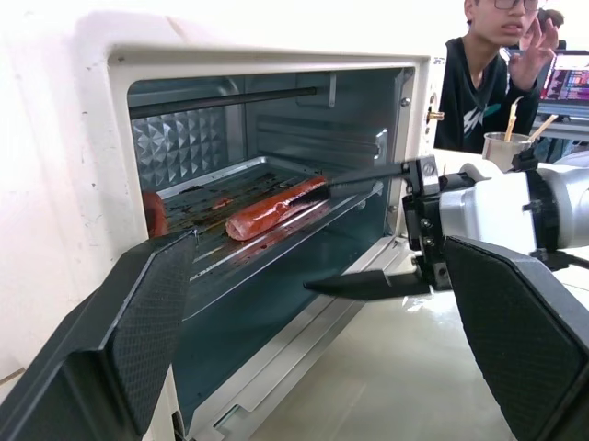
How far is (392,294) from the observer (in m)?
0.23

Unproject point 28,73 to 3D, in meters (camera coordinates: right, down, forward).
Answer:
(-0.063, -0.035, 0.085)

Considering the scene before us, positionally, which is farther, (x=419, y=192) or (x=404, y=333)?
(x=404, y=333)

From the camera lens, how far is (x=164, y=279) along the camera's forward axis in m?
0.08

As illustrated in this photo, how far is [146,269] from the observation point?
0.242ft

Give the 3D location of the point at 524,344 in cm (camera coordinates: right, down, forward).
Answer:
(4.4, 2.4, 6.9)

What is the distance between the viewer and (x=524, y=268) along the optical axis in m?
0.07

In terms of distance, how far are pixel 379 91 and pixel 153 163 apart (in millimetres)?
242

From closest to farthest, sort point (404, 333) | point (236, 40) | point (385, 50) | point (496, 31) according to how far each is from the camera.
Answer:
point (236, 40), point (385, 50), point (404, 333), point (496, 31)

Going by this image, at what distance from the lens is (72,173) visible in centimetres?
9.4

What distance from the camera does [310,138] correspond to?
0.40 metres

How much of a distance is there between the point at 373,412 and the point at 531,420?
0.19 metres

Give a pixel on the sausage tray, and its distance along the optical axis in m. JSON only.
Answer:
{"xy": [277, 221], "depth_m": 0.313}

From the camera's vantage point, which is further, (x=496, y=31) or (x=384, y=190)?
(x=496, y=31)

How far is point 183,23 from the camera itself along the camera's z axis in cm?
10.0

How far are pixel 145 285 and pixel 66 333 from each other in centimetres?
1.5

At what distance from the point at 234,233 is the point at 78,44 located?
228mm

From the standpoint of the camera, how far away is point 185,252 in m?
0.10
